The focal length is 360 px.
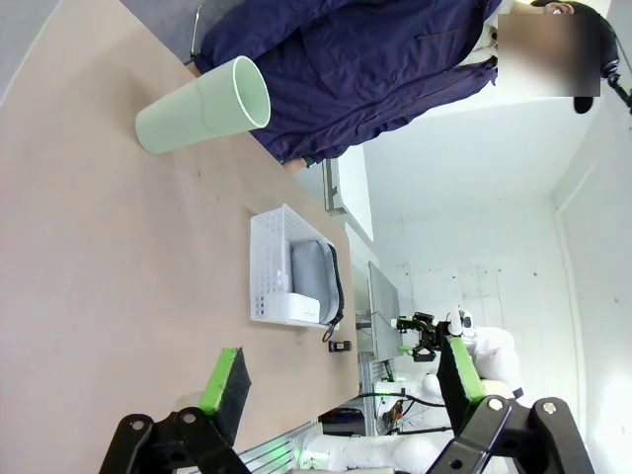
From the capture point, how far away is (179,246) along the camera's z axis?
0.46 m

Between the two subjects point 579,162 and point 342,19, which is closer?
point 342,19

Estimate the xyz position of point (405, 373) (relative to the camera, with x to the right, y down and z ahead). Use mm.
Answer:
(820, 1188, 3367)

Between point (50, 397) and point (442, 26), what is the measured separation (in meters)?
0.80

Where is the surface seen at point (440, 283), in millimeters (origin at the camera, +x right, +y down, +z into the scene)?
(1206, 298, 3513)

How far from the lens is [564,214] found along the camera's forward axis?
305.7cm

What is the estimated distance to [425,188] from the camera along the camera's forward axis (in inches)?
131.85

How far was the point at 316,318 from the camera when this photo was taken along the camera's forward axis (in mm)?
686

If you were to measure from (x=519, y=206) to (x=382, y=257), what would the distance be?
5.266ft

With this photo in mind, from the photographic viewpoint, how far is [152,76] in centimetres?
42.7

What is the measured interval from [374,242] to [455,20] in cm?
334.6

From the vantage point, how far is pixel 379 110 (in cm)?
74.7

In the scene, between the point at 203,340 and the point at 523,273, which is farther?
the point at 523,273

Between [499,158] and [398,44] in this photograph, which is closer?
[398,44]

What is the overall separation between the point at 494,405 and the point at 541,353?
359.8cm

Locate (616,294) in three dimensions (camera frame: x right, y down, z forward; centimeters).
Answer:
(228.9, 31.2, 210.8)

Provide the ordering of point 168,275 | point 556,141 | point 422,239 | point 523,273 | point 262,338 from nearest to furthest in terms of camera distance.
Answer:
point 168,275 → point 262,338 → point 556,141 → point 523,273 → point 422,239

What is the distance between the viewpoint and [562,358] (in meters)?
2.79

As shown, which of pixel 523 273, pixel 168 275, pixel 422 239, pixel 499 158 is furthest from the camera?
pixel 422 239

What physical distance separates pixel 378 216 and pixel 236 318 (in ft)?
11.16

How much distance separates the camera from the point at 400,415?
2.33 m

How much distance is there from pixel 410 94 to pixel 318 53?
0.735 feet

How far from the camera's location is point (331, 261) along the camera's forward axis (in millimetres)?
798
